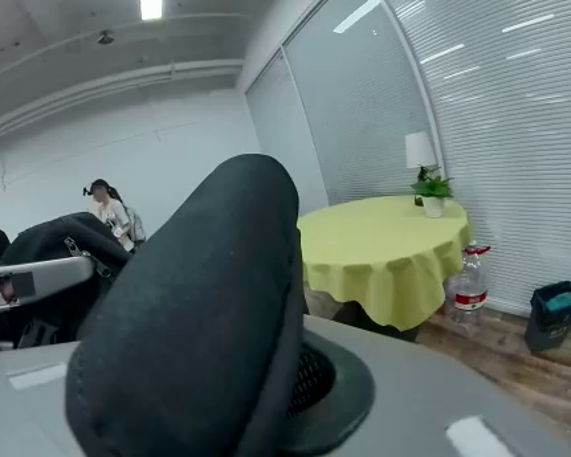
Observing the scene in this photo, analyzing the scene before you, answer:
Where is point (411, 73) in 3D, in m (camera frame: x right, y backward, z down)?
(0.746, -0.860, -0.837)

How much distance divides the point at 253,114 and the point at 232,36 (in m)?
1.21

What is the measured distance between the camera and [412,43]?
748mm

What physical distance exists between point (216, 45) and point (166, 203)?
2.38 m

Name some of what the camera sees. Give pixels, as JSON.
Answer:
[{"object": "bottle", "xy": [469, 285]}, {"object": "broad padded strap", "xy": [200, 354]}]

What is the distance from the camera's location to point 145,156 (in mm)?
2088

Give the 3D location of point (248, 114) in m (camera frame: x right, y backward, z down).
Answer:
(-0.508, -2.584, -1.654)

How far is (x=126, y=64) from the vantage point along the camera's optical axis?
1529mm

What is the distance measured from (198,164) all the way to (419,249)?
2.60 m

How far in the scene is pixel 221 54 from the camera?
2.11m

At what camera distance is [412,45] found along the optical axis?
758 mm

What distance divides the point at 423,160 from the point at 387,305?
696 mm

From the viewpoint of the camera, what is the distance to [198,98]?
2.29 metres

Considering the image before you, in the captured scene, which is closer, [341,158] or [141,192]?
[341,158]

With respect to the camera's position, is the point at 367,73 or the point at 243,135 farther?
the point at 243,135

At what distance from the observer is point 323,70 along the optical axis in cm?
130.7

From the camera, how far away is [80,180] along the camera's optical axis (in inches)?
67.90

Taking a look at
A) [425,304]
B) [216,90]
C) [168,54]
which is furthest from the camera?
[216,90]
